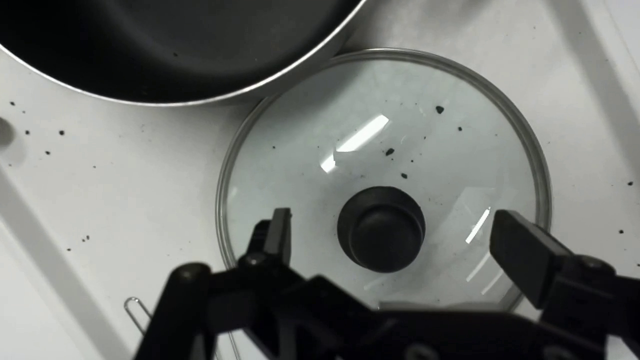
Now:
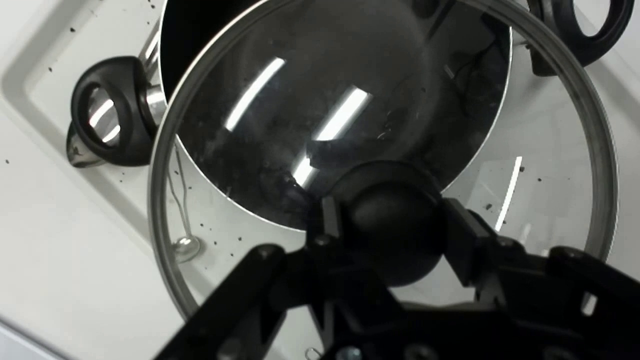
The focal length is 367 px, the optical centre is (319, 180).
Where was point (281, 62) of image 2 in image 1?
out of view
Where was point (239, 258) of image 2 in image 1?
[57, 159]
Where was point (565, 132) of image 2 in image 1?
[502, 73]
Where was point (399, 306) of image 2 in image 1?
on the gripper
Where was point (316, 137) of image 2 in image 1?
out of view
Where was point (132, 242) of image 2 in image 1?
out of view
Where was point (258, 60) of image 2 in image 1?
out of view
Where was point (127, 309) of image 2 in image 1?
out of view
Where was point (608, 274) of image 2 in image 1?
on the gripper
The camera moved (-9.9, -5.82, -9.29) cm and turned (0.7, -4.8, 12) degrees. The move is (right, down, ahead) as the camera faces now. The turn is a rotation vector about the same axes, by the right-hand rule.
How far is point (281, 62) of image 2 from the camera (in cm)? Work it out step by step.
In image 1: out of view, so can't triangulate
Estimated depth ≈ 20.7 cm
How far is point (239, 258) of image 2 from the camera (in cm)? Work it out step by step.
In image 1: (57, 159)
Lens distortion: small
Corrected for the turn = (57, 159) rotated by (-0.7, 4.8, -12) degrees = (102, 213)
Disparity in x = 102 - 239 = -137 px
Pixels from centre = 102 - 319 = -217 px
Depth = (focal length * move right - pixels from centre * move ahead) / disparity = (367 * (-9.9) - (-217) * (-9.29)) / (-137) = (-3633.3 - 2015.93) / (-137) = -5649.23 / (-137) = 41.2 cm
